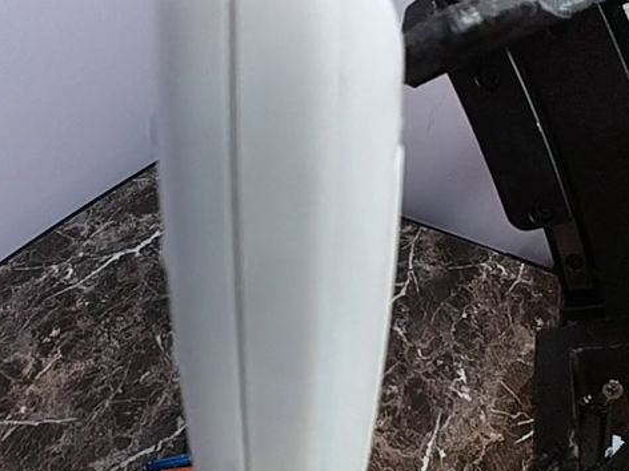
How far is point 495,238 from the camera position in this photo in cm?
73.6

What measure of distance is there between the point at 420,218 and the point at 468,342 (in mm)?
311

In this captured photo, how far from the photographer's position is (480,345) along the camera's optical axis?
0.511 metres

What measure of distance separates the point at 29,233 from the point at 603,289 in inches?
28.18

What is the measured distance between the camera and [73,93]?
1.978 feet

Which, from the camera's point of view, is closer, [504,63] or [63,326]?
[504,63]

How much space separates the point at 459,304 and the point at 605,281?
0.471 meters

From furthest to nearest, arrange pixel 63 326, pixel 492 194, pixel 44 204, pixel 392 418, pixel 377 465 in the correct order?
pixel 492 194
pixel 44 204
pixel 63 326
pixel 392 418
pixel 377 465

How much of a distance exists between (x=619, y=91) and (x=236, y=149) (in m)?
0.099

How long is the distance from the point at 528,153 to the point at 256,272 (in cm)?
10.0

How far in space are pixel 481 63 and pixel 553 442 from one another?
0.092 metres

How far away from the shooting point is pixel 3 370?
1.330 feet

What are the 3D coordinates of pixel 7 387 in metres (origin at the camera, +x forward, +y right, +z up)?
(0.390, -0.323, -0.164)

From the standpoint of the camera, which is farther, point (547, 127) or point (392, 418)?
point (392, 418)

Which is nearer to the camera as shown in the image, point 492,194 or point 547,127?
point 547,127

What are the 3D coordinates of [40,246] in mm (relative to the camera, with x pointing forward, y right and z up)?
(577, -393, -16)

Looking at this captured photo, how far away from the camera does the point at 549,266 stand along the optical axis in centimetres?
68.7

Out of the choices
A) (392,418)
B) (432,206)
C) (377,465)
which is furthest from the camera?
(432,206)

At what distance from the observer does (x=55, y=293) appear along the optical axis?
0.510 meters

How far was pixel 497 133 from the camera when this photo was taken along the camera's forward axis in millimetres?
114

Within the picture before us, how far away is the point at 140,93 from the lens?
73.9 cm

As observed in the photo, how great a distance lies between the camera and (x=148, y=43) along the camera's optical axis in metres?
0.709

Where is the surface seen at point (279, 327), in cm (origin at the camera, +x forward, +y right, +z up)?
(3.7, -0.3, -0.8)
